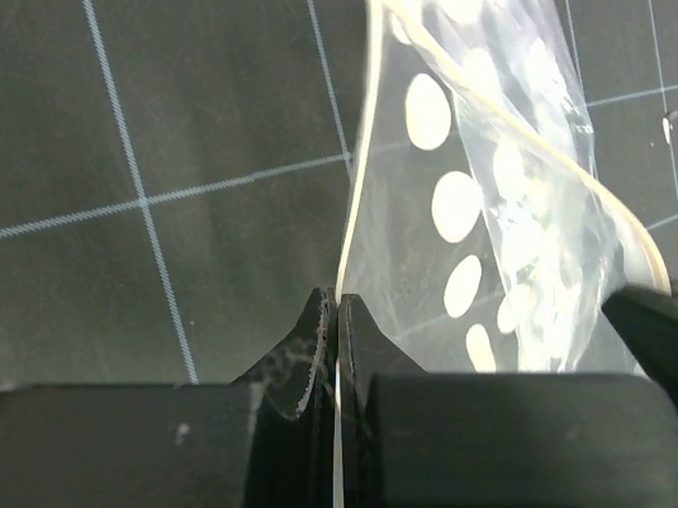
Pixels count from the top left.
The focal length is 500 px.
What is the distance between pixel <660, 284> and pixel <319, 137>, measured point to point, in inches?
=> About 7.0 in.
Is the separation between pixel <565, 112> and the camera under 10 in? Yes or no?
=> No.
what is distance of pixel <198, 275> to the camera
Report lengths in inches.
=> About 9.4 in.
